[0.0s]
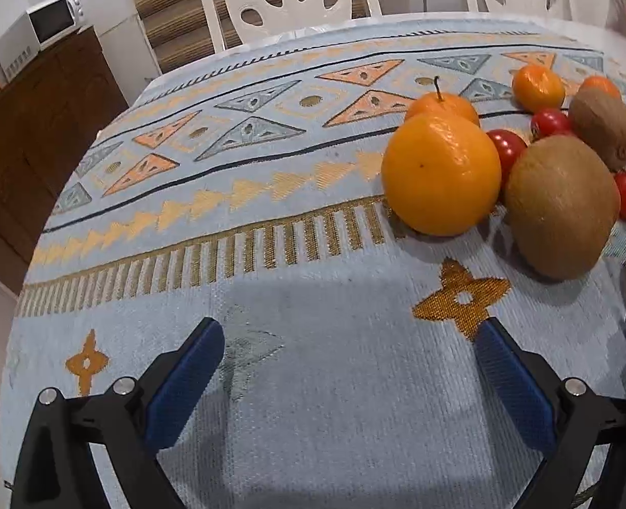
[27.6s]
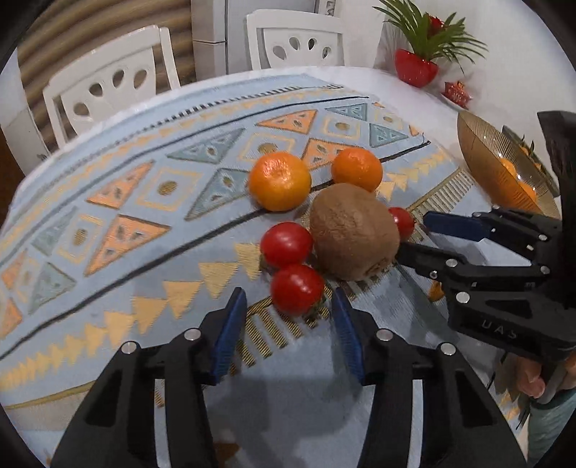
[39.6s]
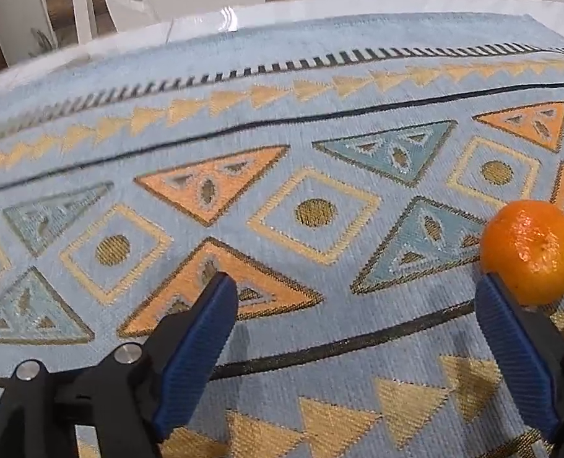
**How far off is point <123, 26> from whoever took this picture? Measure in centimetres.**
around 48.6 cm

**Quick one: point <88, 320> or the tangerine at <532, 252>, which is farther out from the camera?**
point <88, 320>

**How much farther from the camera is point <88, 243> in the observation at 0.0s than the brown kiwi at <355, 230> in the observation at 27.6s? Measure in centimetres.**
9.0 cm

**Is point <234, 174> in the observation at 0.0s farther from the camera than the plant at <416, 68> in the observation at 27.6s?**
no

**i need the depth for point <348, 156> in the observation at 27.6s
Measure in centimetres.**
around 16.0 cm

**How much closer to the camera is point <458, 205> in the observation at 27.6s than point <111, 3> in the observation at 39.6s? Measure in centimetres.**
27.3 cm

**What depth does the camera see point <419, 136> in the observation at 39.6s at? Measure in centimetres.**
around 20.1 cm

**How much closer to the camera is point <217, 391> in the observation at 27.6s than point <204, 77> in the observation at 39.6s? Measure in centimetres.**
17.0 cm

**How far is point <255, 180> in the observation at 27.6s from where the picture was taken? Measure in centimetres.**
around 14.8 cm

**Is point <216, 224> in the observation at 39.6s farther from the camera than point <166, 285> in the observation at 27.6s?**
yes

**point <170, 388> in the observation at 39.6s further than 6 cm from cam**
yes

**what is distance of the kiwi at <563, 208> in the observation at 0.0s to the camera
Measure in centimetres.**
around 8.7 cm

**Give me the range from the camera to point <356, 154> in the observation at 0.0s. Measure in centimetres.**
around 18.8 cm

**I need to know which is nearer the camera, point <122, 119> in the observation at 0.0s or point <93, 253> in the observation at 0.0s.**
point <93, 253> in the observation at 0.0s

